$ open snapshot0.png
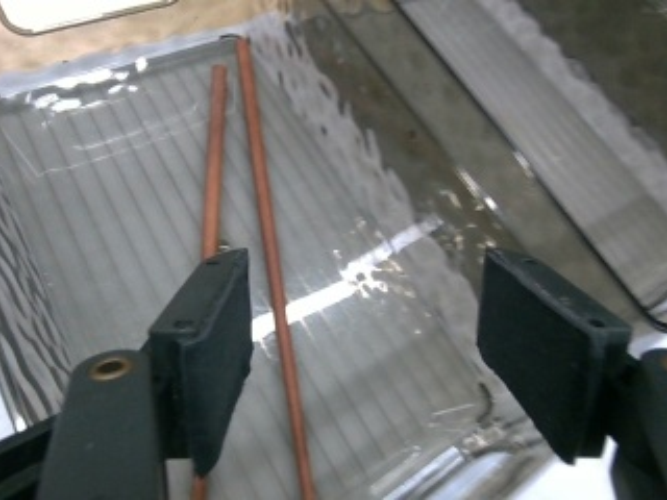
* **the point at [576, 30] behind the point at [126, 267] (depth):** 3.5 in.
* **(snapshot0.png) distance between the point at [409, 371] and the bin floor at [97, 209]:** 6.4 in.
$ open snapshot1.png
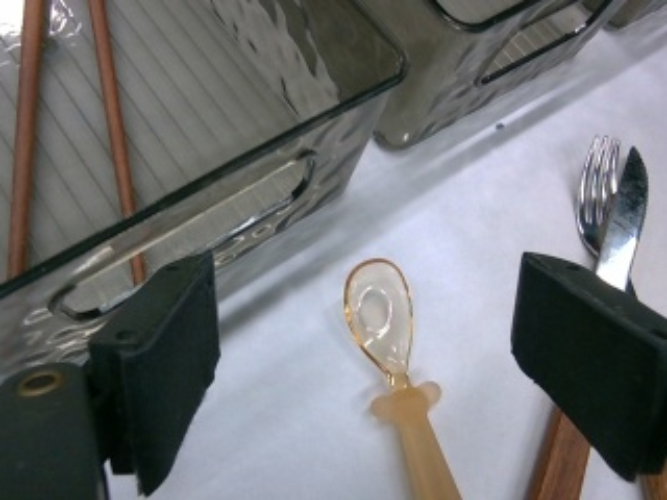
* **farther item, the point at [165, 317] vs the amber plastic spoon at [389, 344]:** The amber plastic spoon at [389, 344].
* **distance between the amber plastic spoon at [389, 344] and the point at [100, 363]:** 5.2 in.
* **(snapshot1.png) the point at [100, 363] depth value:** 2.6 in.
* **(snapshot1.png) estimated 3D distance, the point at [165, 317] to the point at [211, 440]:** 4.1 in.
